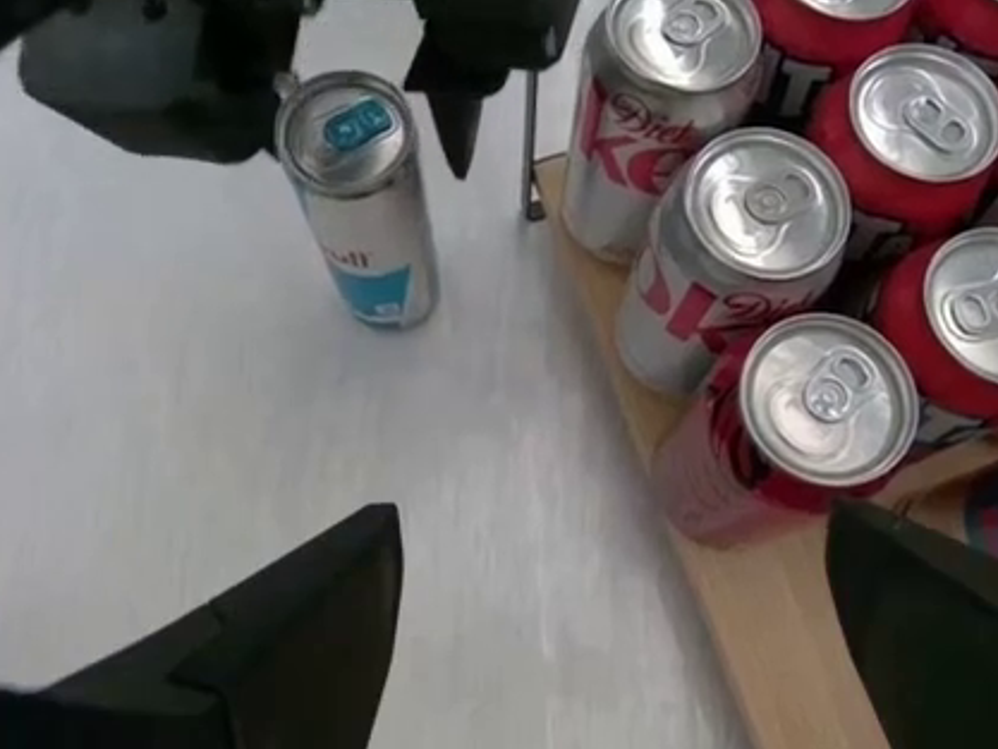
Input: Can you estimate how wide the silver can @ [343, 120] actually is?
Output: 45 mm or so.
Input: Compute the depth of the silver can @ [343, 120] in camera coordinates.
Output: It's about 289 mm away.
